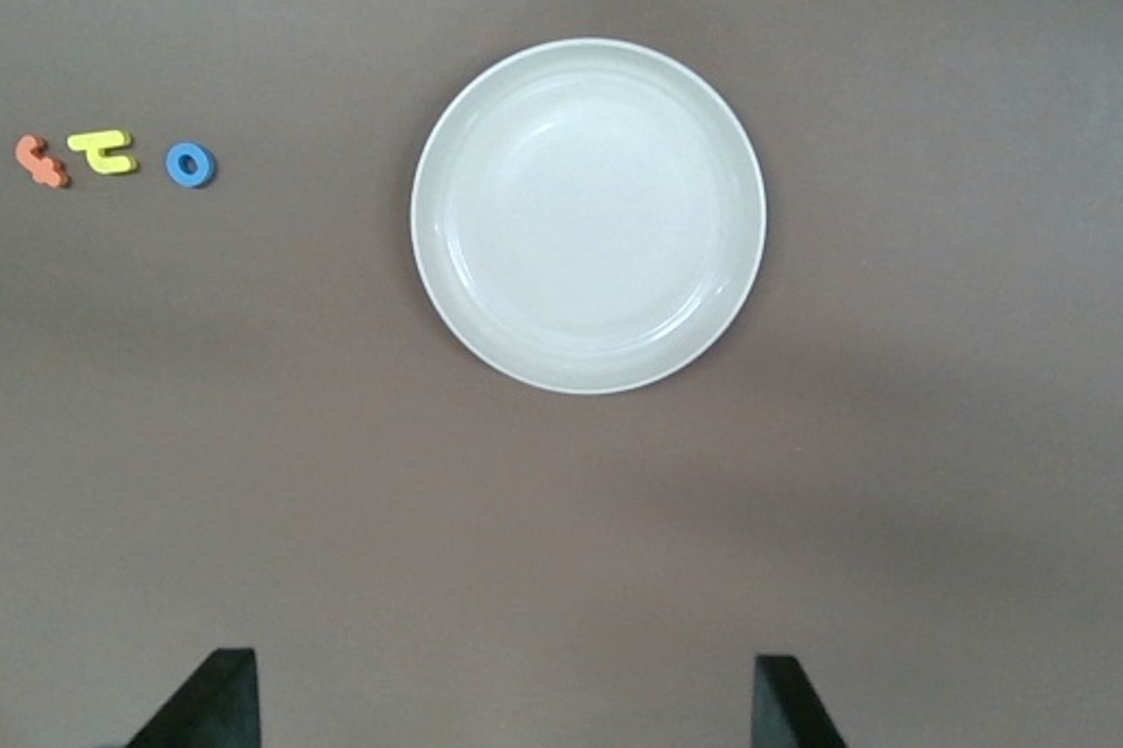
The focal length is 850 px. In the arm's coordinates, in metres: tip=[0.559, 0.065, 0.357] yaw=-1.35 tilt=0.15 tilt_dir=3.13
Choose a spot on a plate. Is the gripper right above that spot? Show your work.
Plate: pixel (590, 209)
Spot straight below the gripper: (565, 311)
Gap right in the picture ≈ 0.015 m
Gap up in the picture ≈ 0.059 m
Picture right, in the arm's axes = (cos(yaw), sin(yaw)) = (cos(-1.35), sin(-1.35)) = (0.219, -0.976)
Picture up, in the arm's axes = (-sin(yaw), cos(yaw)) = (0.976, 0.219)
Move = gap right · picture right + gap up · picture up = 0.015 · (0.219, -0.976) + 0.059 · (0.976, 0.219) = (0.061, -0.002) m
Target = tip + move = (0.559, 0.065) + (0.061, -0.002) = (0.620, 0.063) m
Length of the move = √(0.061² + (-0.002)²) = 0.061 m
Lined up (within 0.02 m)? 0.061 ≥ 0.02, so no
